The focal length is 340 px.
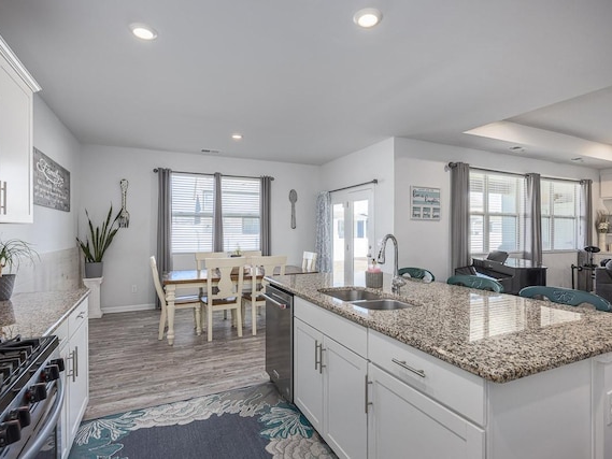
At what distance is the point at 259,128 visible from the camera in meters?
4.48

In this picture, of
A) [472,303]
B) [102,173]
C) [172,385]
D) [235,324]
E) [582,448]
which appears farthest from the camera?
[102,173]

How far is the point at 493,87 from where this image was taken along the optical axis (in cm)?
316

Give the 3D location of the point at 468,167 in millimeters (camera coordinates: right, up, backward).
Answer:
(2573, 988, -5286)

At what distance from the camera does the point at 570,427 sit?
1181 millimetres

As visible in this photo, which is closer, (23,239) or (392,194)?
(23,239)

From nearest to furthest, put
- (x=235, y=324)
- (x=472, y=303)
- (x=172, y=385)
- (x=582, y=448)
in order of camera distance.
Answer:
(x=582, y=448) < (x=472, y=303) < (x=172, y=385) < (x=235, y=324)

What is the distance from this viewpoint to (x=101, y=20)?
7.21 ft

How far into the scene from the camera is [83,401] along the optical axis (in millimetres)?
2241

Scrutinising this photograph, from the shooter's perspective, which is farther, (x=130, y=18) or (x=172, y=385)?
(x=172, y=385)

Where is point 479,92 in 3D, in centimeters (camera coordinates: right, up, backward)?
(171, 134, -328)

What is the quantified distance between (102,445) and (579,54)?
428 cm

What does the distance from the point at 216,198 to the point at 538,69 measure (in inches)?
191

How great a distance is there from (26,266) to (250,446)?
2.64 meters

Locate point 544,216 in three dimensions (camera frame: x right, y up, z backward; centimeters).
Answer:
(470, 25, -653)

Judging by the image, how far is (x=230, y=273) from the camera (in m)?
4.11

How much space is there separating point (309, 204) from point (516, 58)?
184 inches

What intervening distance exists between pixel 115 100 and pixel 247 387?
3134mm

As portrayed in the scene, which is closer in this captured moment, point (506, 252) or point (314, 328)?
point (314, 328)

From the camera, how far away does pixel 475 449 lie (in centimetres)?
103

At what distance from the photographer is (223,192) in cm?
619

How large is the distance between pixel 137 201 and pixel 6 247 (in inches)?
117

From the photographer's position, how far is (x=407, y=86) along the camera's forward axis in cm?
316
